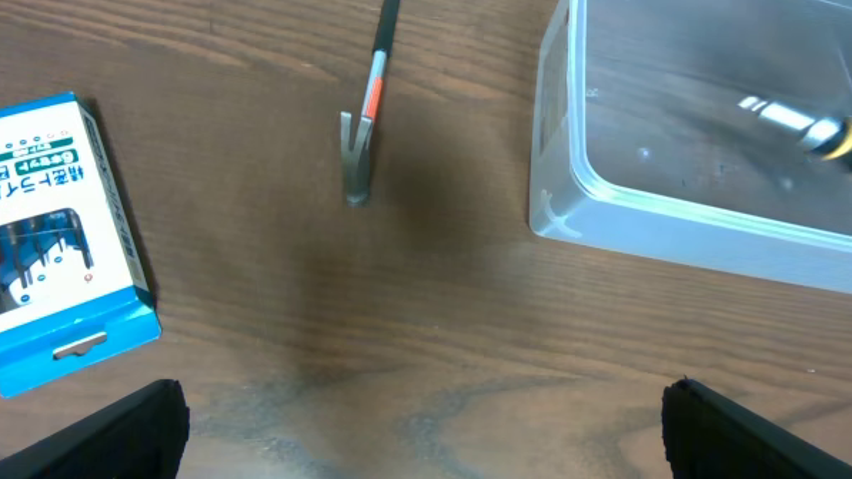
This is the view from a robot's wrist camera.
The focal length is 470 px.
Relative to my fingers, the container at column 671, row 181 is on my right.
From the hand's current position, the screwdriver at column 839, row 138 is to the right.
Seen from the wrist camera, the screwdriver at column 839, row 138 sits off the gripper axis vertically, at eight millimetres up.
The approach depth from the fingertips to the screwdriver at column 839, row 138 is about one hundred eighty-eight millimetres.
